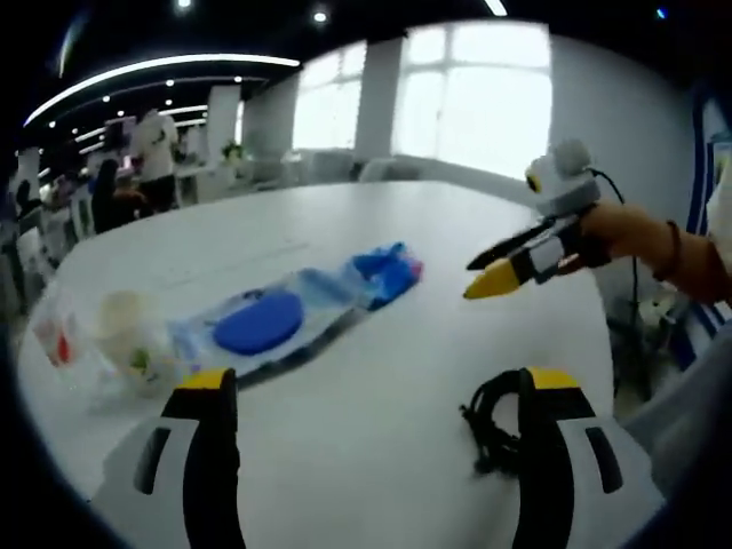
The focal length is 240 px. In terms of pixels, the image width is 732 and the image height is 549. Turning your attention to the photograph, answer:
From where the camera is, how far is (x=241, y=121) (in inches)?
179.55

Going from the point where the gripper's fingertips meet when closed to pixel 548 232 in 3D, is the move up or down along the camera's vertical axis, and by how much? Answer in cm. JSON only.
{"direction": "up", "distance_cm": 8.3}

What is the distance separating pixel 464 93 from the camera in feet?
5.935

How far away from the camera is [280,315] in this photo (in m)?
0.244

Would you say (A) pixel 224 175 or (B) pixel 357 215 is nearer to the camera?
(B) pixel 357 215

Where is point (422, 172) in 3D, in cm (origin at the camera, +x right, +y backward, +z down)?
(50.1, -243.0, -102.9)

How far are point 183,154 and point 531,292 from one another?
220.61 inches

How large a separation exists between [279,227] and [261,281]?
0.808 ft

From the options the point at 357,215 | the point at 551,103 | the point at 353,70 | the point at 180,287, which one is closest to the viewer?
the point at 180,287

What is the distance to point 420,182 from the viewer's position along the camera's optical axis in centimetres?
160.2

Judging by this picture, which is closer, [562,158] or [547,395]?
[547,395]

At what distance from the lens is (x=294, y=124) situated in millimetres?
3612

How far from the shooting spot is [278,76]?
3.526 meters

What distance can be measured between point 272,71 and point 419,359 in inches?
214.39

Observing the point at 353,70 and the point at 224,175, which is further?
the point at 353,70

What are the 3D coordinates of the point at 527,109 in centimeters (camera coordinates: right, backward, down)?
(132.8, -146.9, -138.9)

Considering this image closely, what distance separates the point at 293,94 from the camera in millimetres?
3418

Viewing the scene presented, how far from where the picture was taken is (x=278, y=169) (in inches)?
99.37

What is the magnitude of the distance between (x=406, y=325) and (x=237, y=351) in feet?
0.609

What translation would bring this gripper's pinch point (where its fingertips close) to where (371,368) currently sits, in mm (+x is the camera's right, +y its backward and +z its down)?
(-2, -88, 43)

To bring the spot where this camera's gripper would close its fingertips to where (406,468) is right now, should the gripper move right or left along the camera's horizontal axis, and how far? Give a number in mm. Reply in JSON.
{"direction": "right", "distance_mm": 24}

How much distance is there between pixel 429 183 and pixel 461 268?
1.339m

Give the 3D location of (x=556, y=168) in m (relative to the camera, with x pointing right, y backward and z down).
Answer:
(0.172, -0.169, -0.095)

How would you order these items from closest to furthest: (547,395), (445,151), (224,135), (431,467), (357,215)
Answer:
(547,395), (431,467), (357,215), (445,151), (224,135)

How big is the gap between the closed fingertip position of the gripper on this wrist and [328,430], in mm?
83

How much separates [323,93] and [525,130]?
9.838 feet

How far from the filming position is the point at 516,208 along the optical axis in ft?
4.076
